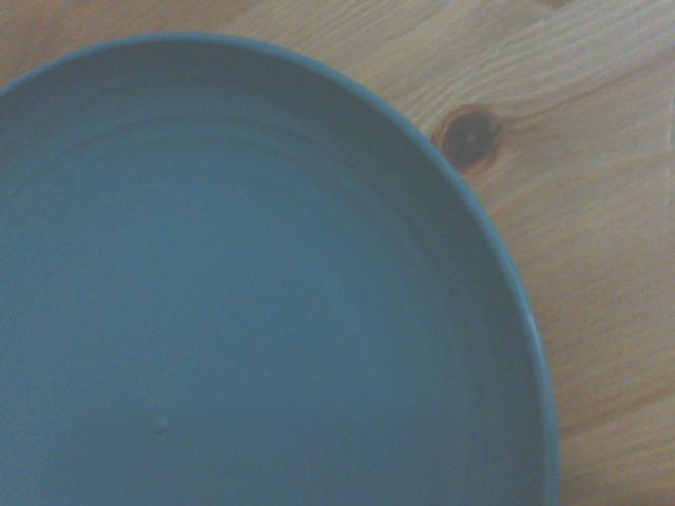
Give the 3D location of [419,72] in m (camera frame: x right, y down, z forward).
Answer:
(0.020, -0.045, 0.161)

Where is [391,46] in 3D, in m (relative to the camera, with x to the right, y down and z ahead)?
(0.014, -0.053, 0.164)

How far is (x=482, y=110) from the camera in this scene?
6.04 inches

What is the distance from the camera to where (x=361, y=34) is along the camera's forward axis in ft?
0.550

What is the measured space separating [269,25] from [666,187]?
109 millimetres

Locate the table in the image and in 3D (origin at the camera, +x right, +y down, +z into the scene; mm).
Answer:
[600,190], at (58, -14, 142)

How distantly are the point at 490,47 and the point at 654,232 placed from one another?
0.057 m

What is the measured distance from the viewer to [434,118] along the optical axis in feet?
0.518

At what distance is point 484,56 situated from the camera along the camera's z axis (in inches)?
6.10

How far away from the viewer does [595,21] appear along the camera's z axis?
147 mm

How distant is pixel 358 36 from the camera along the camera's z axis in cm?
16.8

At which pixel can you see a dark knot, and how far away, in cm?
(470, 135), 15.4 cm

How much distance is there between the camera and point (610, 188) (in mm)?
142

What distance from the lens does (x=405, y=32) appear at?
0.536 ft

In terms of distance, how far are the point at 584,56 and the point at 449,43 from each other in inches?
1.25

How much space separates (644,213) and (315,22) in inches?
3.78

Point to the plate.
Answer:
[242, 307]
